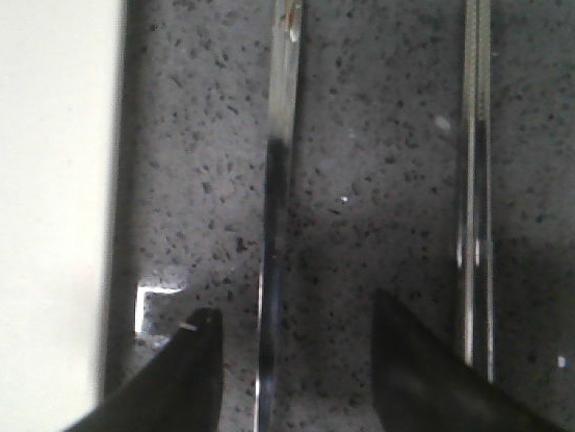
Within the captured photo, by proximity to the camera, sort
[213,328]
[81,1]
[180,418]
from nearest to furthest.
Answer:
1. [180,418]
2. [213,328]
3. [81,1]

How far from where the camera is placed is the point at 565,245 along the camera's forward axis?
155 mm

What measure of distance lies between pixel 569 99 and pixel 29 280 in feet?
0.56

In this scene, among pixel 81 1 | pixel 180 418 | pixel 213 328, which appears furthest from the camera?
pixel 81 1

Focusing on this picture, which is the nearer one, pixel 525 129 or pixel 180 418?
pixel 180 418

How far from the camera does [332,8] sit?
153 millimetres

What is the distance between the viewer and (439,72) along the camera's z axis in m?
0.15

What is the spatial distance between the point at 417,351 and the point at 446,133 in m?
0.08

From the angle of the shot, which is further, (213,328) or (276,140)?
(276,140)

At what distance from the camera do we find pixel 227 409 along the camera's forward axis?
15.8cm

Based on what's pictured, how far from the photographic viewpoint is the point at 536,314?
0.15 m

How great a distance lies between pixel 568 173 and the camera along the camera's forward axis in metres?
0.15

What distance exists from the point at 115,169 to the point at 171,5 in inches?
2.03

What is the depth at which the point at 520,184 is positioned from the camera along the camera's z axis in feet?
0.51

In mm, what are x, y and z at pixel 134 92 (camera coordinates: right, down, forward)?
(-46, -37, 154)

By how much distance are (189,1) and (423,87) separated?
75mm

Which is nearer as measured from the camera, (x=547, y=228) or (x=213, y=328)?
(x=213, y=328)

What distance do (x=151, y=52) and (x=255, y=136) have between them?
0.04m

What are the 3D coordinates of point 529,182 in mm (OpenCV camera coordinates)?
(73, -10, 154)

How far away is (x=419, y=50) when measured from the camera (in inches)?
6.03

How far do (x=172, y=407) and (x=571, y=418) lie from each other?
0.13 metres

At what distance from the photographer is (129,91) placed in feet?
0.51

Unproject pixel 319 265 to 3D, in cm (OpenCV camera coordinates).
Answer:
(1.0, 1.5, 15.6)
